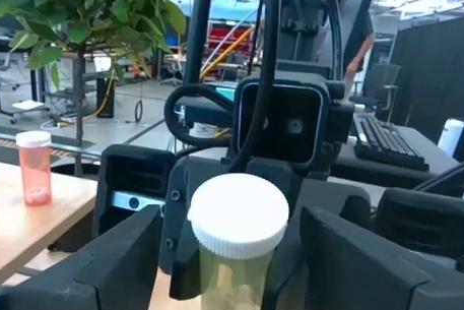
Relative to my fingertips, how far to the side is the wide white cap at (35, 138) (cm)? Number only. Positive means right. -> -15.3
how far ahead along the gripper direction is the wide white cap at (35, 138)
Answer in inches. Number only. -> 6.7
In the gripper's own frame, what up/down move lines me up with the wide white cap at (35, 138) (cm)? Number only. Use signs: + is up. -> -2.1
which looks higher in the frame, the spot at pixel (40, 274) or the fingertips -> the fingertips
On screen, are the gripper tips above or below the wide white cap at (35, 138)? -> below
